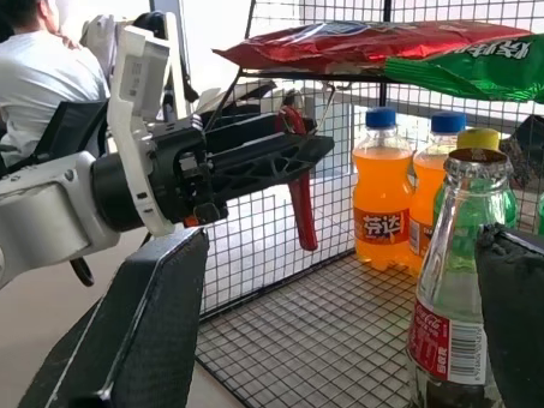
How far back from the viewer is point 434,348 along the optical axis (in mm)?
228

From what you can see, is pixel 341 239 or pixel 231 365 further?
pixel 341 239

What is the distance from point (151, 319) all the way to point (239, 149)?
0.644 ft

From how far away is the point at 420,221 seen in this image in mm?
407

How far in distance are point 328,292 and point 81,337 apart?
0.382m

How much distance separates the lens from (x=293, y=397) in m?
0.314

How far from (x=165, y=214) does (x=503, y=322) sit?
0.687ft

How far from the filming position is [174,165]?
0.261 meters

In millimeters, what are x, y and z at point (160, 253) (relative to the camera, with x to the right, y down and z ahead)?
(-19, 8, 82)

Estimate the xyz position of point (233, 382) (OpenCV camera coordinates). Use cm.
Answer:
(-2.6, 12.4, 33.1)

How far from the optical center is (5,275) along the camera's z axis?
0.267 metres

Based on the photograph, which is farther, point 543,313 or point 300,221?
point 300,221

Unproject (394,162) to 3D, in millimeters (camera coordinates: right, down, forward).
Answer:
(114, -38, 433)

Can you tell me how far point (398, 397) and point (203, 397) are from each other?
13.0 cm

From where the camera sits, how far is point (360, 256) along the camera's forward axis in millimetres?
477

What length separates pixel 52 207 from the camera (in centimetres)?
26.4

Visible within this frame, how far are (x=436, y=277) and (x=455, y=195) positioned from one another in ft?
0.140

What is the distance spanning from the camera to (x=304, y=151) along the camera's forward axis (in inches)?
10.18

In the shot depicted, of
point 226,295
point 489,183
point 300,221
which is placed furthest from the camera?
point 226,295

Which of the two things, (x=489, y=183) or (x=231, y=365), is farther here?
(x=231, y=365)

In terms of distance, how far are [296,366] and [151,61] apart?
22.7 centimetres

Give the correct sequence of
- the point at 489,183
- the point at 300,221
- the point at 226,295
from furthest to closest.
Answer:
1. the point at 226,295
2. the point at 300,221
3. the point at 489,183

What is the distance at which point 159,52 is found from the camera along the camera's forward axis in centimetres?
25.3
